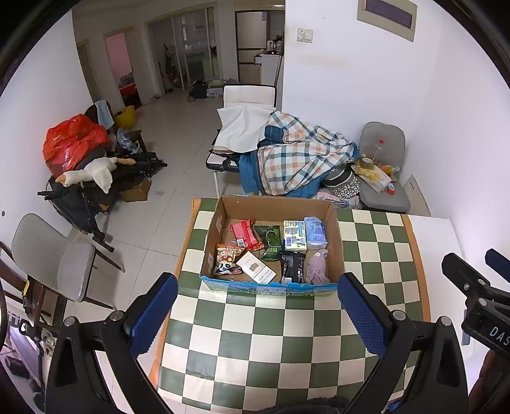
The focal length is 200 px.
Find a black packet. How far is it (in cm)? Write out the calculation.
Pixel: (292, 263)
Opposite edges: (280, 265), (303, 266)
Size in the image = sqrt((303 - 280)**2 + (266 - 265)**2) = 23 px
Real size ~ 6.3 cm
Distance = focal length * real size / size in the image = 200 * 6.3 / 23 = 54.8 cm
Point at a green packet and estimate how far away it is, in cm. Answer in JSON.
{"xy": [271, 240], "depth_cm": 54.2}
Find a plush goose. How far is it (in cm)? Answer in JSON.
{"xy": [92, 172], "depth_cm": 106.0}
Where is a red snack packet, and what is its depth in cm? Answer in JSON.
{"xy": [245, 235], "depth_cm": 56.6}
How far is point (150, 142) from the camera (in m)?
2.295
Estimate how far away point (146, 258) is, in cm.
132.4
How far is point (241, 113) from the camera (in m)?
1.268
